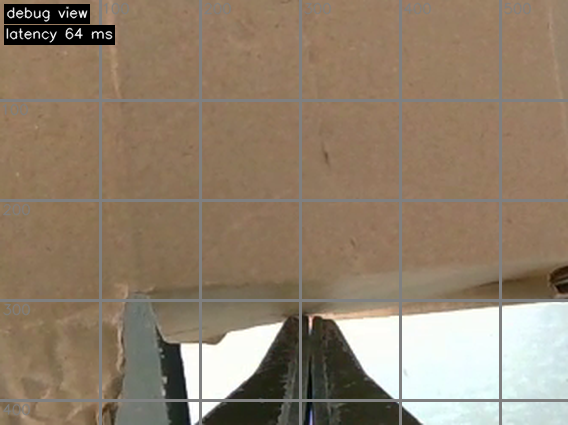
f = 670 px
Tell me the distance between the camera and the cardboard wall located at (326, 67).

Depth: 11.2cm.

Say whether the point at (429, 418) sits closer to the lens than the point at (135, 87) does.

No.

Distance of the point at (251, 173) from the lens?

That's 10.3cm.

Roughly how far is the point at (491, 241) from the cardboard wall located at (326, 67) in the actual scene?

Around 4.4cm, point to point.

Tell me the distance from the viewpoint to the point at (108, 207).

It's about 9.4cm away.

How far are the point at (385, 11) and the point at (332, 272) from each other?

Straight line: 4.8cm.

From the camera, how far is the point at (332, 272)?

Roughly 10.6cm.

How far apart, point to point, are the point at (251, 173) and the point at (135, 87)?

Roughly 2.1cm in a straight line.

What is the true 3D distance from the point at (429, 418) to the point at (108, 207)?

They're about 16.7cm apart.

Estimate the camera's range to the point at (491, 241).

I'd estimate 12.3cm.

